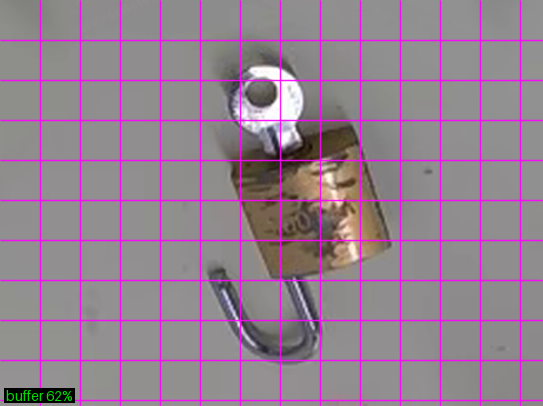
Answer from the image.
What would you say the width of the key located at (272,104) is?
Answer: Approximately 0.013 m.
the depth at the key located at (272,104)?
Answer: The key located at (272,104) sits about 0.174 m away.
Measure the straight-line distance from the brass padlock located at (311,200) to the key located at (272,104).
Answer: Just about 0.019 m.
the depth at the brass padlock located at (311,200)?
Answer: The depth is 0.173 m.
